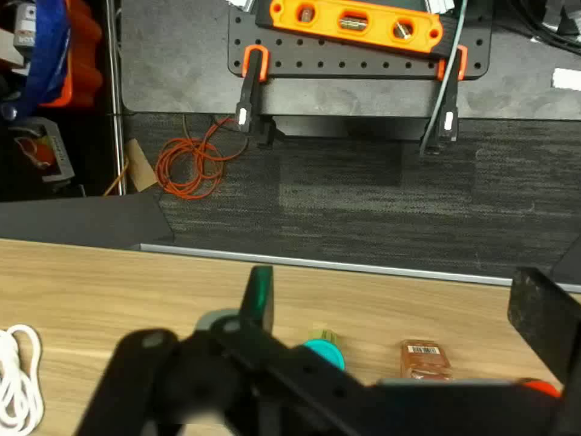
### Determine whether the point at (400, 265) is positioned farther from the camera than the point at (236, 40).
Yes

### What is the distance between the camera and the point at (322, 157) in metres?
1.55 metres.

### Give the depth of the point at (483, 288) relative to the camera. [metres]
It's about 0.45 metres away.

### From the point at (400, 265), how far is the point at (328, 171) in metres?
It comes to 0.41 metres.

